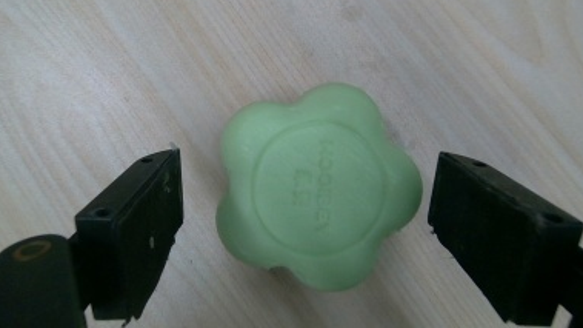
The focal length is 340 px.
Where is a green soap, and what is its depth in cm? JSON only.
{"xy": [325, 193], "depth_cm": 9.9}
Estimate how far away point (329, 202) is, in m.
0.099
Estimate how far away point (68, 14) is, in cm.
13.0
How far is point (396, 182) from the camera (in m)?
0.101
